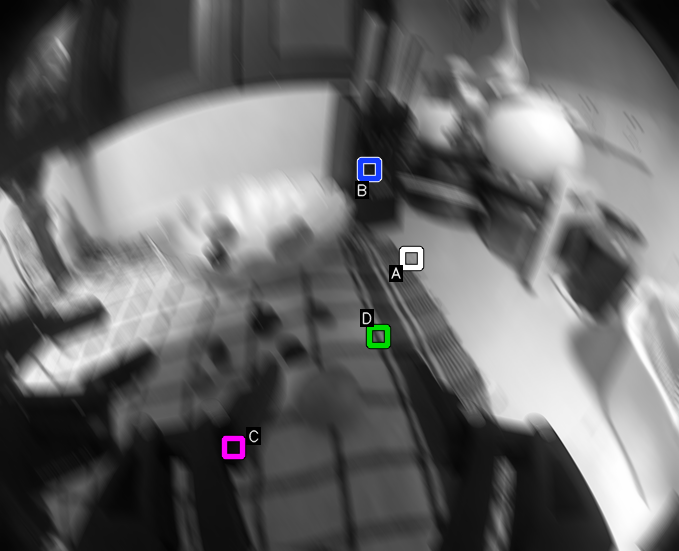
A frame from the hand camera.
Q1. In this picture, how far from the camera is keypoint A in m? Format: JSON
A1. {"value_m": 0.352}

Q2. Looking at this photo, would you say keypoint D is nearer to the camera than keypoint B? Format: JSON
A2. {"value": true}

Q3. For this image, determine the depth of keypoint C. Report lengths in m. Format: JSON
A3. {"value_m": 0.063}

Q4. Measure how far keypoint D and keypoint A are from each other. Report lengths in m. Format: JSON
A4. {"value_m": 0.150}

